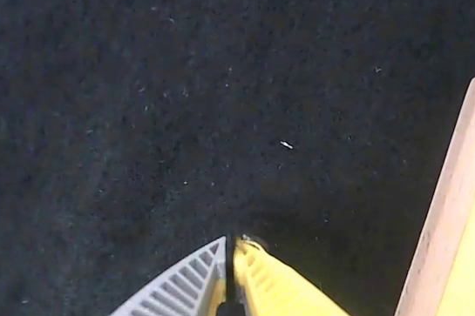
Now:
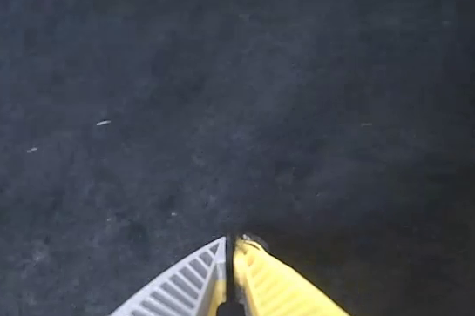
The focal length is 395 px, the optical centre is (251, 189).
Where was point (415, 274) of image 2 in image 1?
hidden
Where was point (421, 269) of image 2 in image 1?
hidden
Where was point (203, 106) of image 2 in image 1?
[33, 198]
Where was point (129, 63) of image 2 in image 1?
out of view
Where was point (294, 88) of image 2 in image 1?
[111, 166]
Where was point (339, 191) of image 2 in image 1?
[175, 248]
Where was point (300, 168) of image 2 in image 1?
[134, 234]
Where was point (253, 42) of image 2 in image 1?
[65, 135]
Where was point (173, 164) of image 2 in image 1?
[17, 256]
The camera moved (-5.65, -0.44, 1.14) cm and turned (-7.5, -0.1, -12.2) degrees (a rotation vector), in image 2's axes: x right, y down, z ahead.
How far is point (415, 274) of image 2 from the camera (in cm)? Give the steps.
Same point in image 1: hidden, so can't triangulate
Estimated depth ≈ 13.3 cm
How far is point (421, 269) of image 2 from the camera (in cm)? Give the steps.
Same point in image 1: hidden, so can't triangulate
Estimated depth ≈ 13.3 cm
